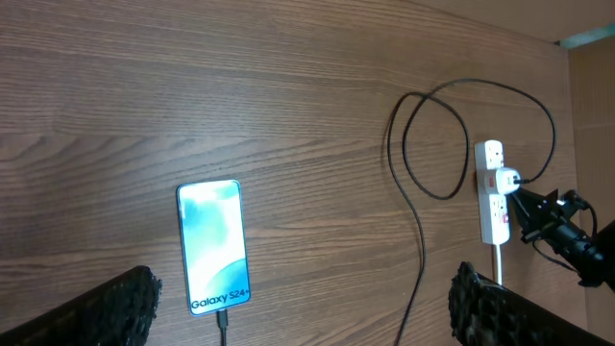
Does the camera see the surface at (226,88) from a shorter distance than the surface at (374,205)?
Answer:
Yep
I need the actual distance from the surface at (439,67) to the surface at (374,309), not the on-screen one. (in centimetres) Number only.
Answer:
45.7
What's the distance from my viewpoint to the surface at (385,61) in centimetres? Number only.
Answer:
53.5
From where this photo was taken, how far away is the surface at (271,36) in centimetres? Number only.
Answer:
44.1
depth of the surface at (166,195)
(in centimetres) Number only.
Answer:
37.0
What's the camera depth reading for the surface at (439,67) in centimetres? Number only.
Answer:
59.6
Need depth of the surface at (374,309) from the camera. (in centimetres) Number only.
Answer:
50.2
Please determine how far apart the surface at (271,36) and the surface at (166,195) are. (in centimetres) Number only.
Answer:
25.9
